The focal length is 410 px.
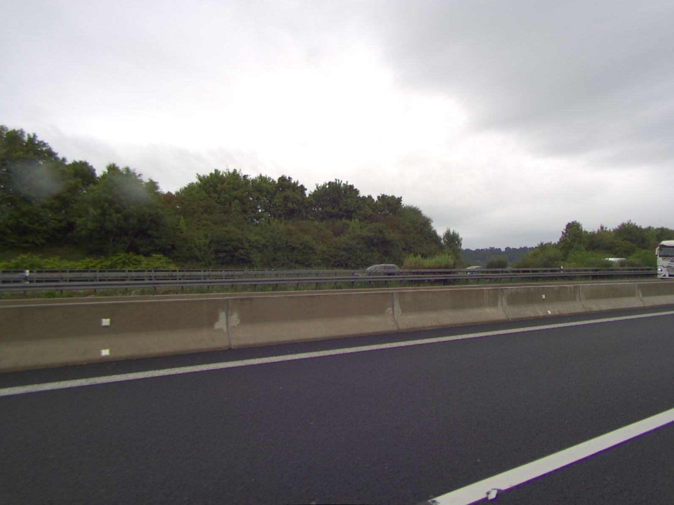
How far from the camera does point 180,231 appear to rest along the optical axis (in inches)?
1680

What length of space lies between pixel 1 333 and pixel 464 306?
8637 mm

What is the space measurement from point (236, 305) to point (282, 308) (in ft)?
2.77

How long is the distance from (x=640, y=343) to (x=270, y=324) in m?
6.62

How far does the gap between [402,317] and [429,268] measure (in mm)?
22876

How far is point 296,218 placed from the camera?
2123 inches

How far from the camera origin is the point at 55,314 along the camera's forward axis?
5.68m

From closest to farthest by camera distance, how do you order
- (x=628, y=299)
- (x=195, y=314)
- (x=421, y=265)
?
(x=195, y=314) → (x=628, y=299) → (x=421, y=265)

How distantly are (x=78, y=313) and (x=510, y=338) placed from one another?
283 inches

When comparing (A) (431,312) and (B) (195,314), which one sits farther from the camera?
(A) (431,312)

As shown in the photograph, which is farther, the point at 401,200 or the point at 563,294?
the point at 401,200

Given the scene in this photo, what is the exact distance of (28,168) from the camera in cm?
3682

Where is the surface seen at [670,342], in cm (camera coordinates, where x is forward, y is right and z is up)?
(760, 609, -158)

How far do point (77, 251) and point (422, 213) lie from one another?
47874mm

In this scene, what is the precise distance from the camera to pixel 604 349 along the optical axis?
6933 mm

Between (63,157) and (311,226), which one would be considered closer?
(63,157)

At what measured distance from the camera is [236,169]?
5322cm

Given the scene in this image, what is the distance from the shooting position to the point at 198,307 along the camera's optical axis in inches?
263

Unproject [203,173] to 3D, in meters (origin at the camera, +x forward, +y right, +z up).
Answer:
(52.19, -16.78, 9.60)

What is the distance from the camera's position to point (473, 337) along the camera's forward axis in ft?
25.6

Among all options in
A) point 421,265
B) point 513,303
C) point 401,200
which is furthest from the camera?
point 401,200

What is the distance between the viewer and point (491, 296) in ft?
34.1

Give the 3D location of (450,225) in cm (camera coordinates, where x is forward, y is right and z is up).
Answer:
(7053, 1935, 435)
